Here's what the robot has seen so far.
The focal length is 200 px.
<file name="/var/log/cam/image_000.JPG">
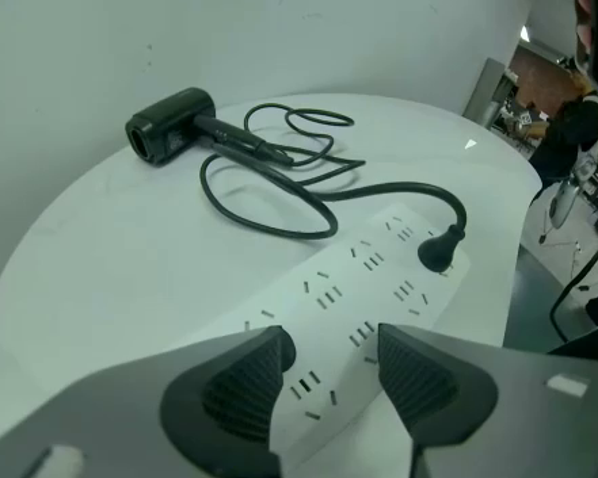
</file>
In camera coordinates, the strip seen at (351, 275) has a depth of 14.2 centimetres.
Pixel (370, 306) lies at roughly 13.0 centimetres from the camera.
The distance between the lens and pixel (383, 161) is 25.6 centimetres.
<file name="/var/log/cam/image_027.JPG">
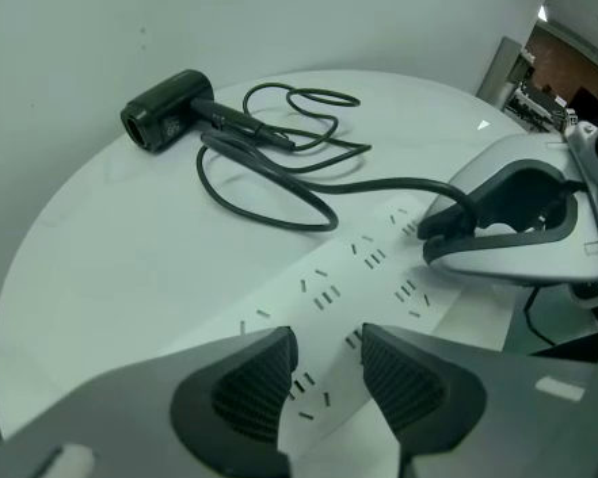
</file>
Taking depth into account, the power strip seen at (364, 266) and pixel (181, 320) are 13.9 centimetres apart.
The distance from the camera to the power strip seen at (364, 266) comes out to 13.9 centimetres.
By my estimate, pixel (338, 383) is 11.3 centimetres from the camera.
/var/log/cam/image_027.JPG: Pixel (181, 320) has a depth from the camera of 13.9 centimetres.
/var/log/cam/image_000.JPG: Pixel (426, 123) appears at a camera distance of 37.4 centimetres.
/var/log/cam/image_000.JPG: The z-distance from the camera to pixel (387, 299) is 13.1 centimetres.
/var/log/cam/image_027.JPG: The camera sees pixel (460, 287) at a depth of 13.2 centimetres.
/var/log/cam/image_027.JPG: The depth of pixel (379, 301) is 13.1 centimetres.
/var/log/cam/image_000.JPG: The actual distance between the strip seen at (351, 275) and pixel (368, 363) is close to 6.0 centimetres.
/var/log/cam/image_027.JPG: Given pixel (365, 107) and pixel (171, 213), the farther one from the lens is pixel (365, 107).
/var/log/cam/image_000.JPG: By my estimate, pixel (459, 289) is 14.0 centimetres from the camera.
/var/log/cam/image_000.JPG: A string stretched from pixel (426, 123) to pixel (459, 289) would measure 42.1 centimetres.
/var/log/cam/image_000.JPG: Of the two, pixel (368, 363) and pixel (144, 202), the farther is pixel (144, 202).
